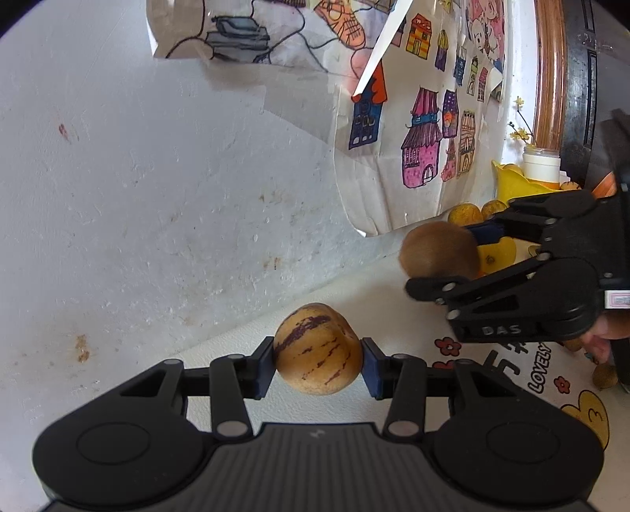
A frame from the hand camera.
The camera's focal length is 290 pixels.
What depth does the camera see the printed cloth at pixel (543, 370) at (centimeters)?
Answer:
17.4 centimeters.
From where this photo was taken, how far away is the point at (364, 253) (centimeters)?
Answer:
28.8 centimeters.
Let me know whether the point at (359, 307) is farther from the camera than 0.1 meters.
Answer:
Yes.
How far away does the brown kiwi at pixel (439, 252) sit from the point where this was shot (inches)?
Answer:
7.6 inches.
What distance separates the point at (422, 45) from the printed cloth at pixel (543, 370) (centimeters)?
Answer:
31.2 centimeters.
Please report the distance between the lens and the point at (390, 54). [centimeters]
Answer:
18.9 centimeters.
